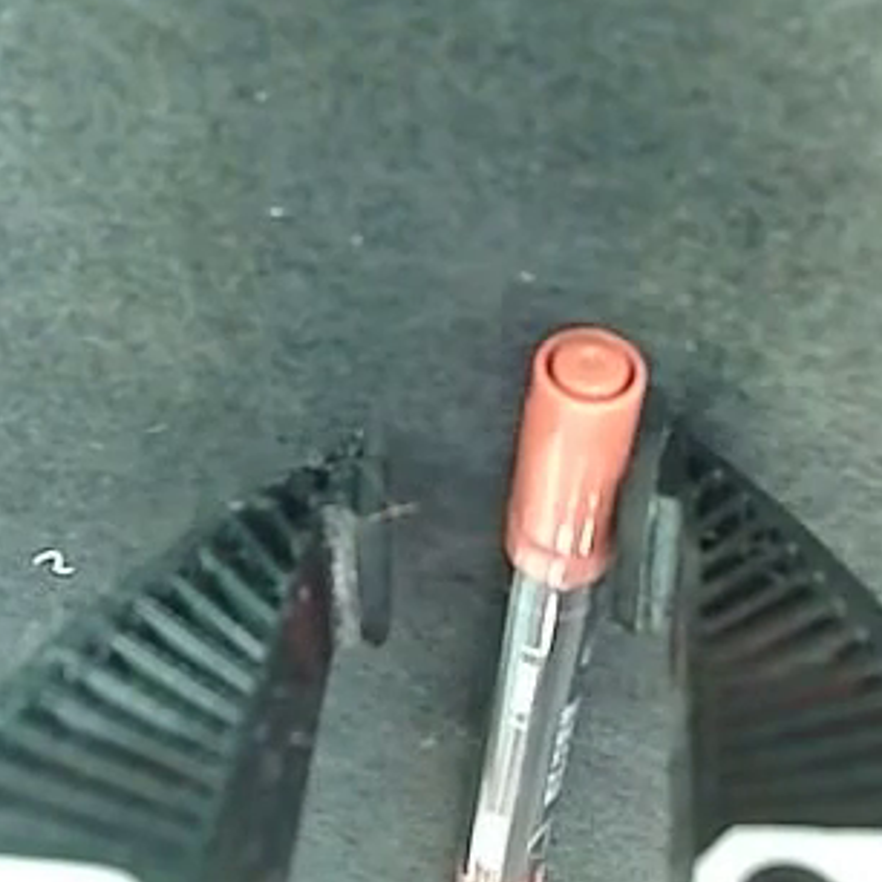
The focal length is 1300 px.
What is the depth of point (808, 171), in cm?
10.4
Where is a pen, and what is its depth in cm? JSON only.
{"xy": [528, 684], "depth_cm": 14.3}
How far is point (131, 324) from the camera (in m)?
0.13
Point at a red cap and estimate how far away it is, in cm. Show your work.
Location: (572, 439)
Edges: (516, 445), (627, 467)
Size in pixels = √((627 − 516)² + (467 − 445)²) = 113 px
True size ≈ 1.1 cm
Depth = focal length × true size / size in pixels = 1300 × 1.1 / 113 = 12.7 cm
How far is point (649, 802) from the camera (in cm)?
16.9
